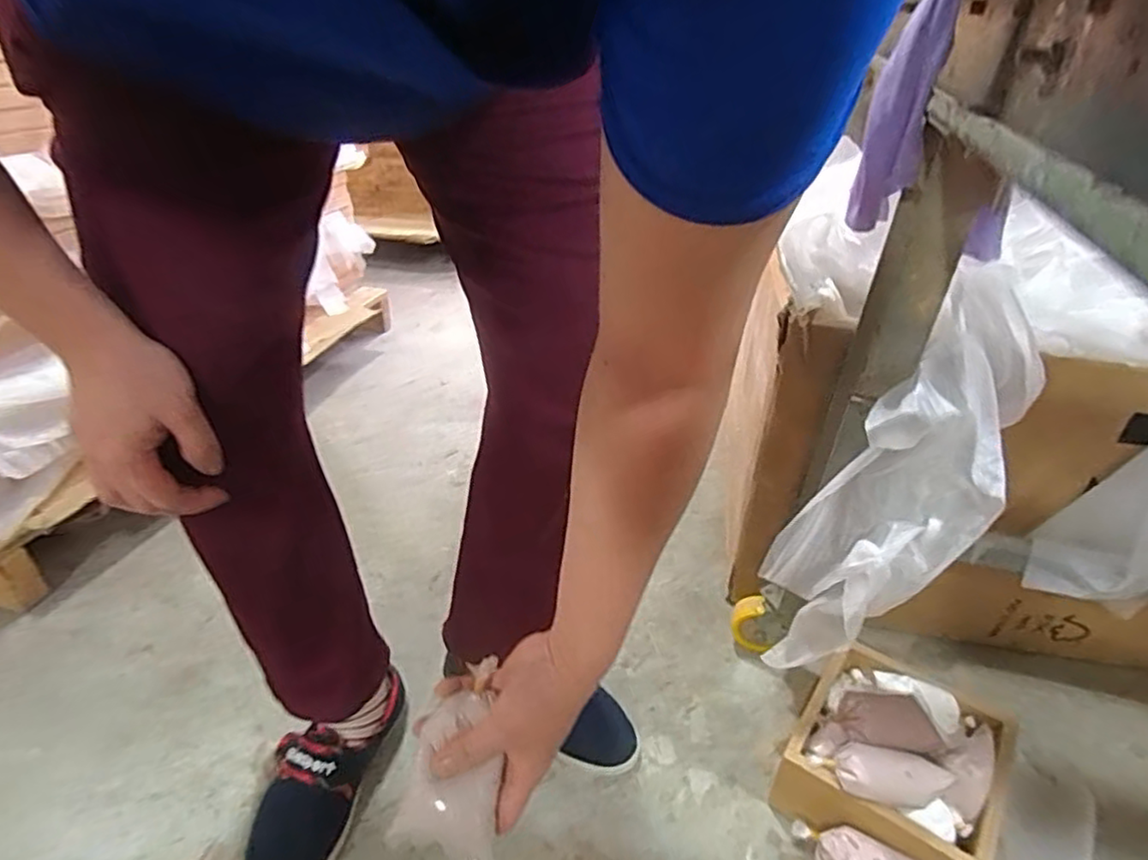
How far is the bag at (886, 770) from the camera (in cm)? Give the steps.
Opposite edges: (832, 760), (951, 785)
True span ≈ 11.4 cm
Apparent span = √((951 − 832)² + (785 − 760)²) = 122 px
Focal length ≈ 660 px
Distance = focal length × true span / apparent span = 660 × 11.4 / 122 = 61.7 cm
